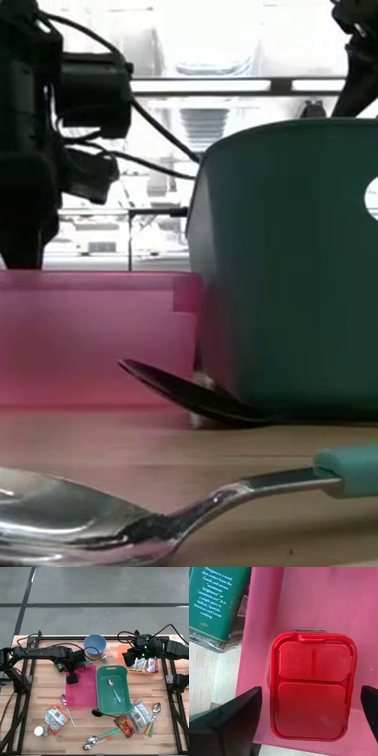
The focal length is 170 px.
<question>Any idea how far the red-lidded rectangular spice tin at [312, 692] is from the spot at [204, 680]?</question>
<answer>Roughly 13.9 centimeters.</answer>
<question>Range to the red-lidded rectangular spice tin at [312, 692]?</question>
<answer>Roughly 9.4 centimeters.</answer>
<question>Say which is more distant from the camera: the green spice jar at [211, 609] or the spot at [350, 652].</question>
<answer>The green spice jar at [211, 609].</answer>
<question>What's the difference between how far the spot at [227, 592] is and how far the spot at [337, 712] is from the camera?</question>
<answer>Roughly 3.1 centimeters.</answer>
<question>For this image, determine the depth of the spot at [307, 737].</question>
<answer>Roughly 10.1 centimeters.</answer>
